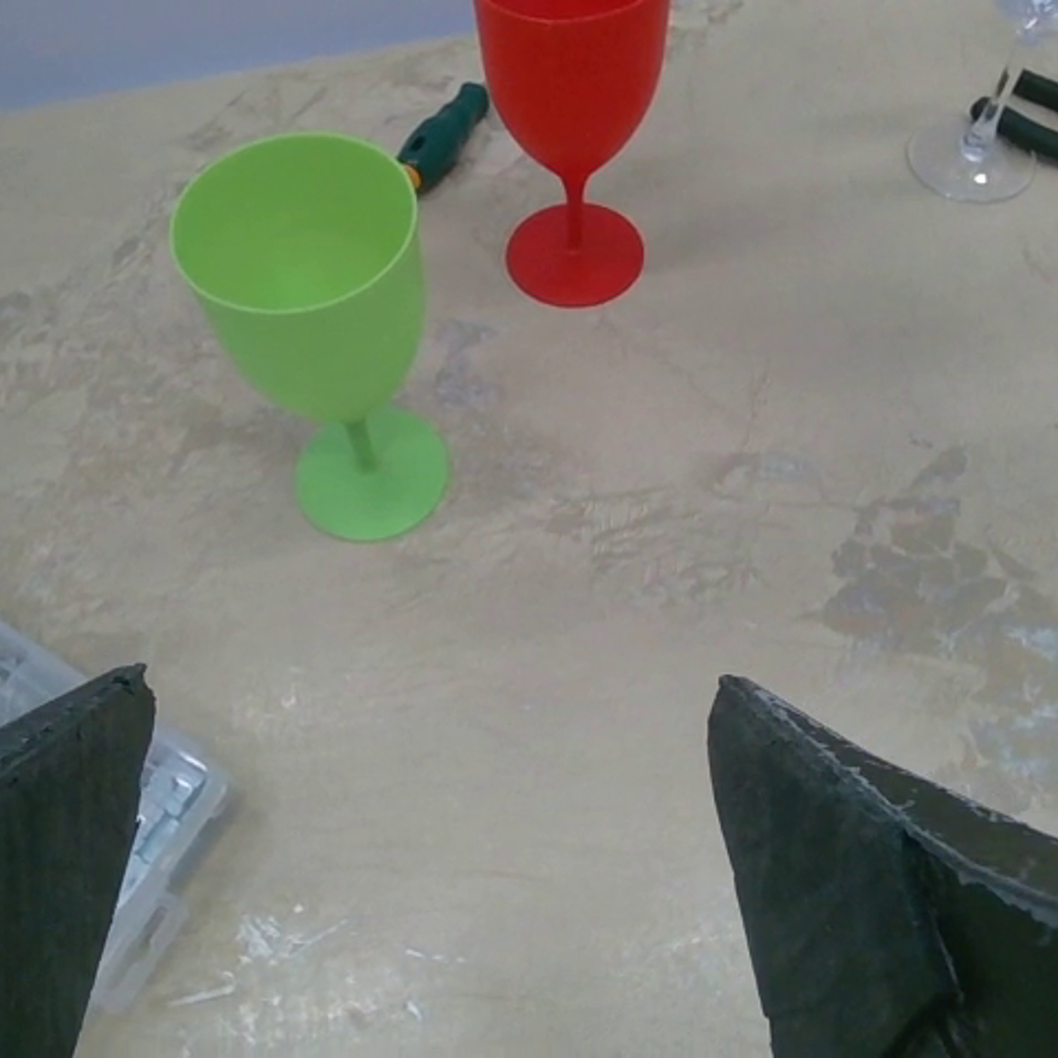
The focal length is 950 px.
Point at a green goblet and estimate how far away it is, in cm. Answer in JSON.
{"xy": [294, 243], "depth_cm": 36.3}
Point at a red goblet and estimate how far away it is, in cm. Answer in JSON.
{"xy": [567, 49], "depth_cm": 36.3}
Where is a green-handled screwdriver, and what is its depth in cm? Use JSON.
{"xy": [430, 148], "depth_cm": 52.8}
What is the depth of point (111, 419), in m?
0.486
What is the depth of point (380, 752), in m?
0.397
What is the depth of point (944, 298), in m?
0.486
